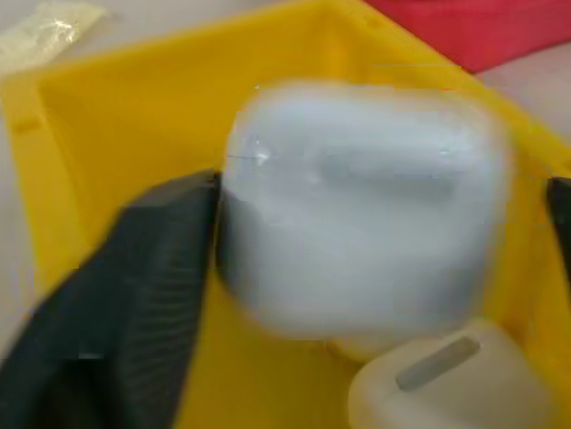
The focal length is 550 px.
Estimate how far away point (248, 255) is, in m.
0.091
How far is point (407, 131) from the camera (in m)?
0.087
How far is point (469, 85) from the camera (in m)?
0.155
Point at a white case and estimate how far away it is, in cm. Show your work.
Pixel: (363, 206)
Edges: (221, 206), (497, 227)
Apparent size = √((497 − 221)² + (227 − 206)²) = 277 px
Physical size ≈ 4.6 cm
Distance = focal length × physical size ÷ apparent size = 550 × 4.6 ÷ 277 = 9.1 cm
